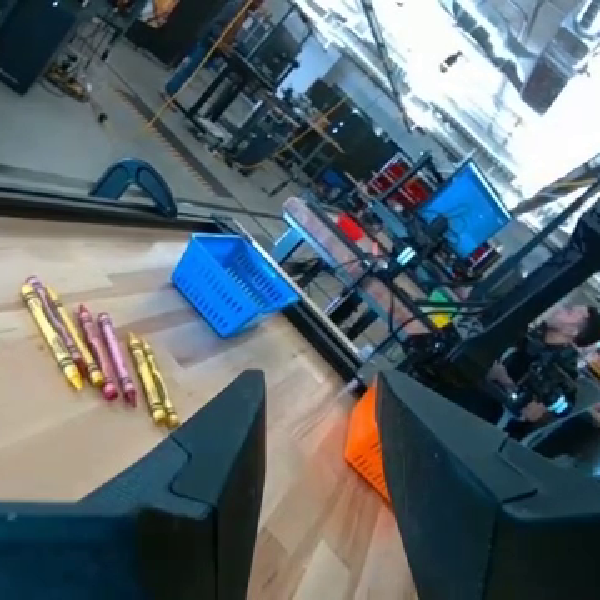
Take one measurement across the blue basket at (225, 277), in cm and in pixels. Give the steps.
Physical span: about 10.5 cm
Edge pixels: (191, 240), (261, 317)
Span in the image = sqrt((261 - 191)^2 + (317 - 240)^2) = 104 px
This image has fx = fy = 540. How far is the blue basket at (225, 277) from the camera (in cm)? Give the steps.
Distance = focal length * physical span / span in the image = 540 * 10.5 / 104 = 54.5 cm
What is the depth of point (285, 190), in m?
4.695
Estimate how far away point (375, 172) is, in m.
4.404
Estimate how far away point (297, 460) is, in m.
0.495
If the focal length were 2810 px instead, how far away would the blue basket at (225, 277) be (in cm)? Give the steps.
Distance = focal length * physical span / span in the image = 2810 * 10.5 / 104 = 283.7 cm
